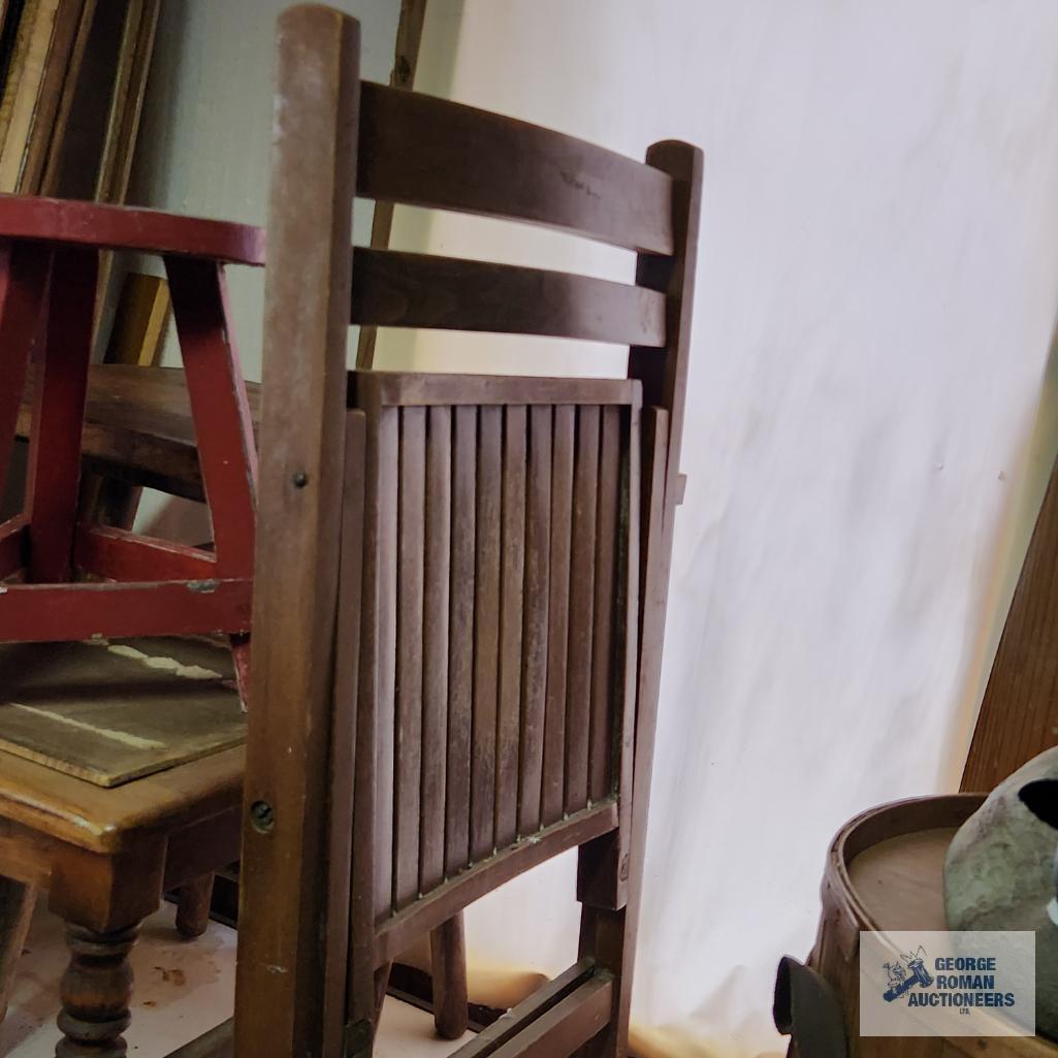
Query: Would the red painted wood leg near (x=61, y=416) be farther from the viewpoint than the chair top rail near (x=506, y=170)?
[A] No [B] Yes
Result: [B]
Query: Distance of the vertical wooden slat near (x=387, y=662) from the lens?
[A] 1.22 m [B] 1.89 m
Result: [A]
Query: I need the actual distance from the vertical wooden slat near (x=387, y=662) to the red painted wood leg near (x=61, y=416), not the on-screen one.
[A] 0.06 m [B] 0.22 m [C] 0.11 m [D] 0.43 m
Result: [D]
Query: What's the camera depth reading for the point at (x=775, y=121)?
[A] 1.92 m [B] 0.81 m [C] 1.25 m
Result: [A]
Query: Could you estimate how far the point at (x=950, y=98) is from the camera?
[A] 1.83 m [B] 8.63 m [C] 3.97 m
Result: [A]
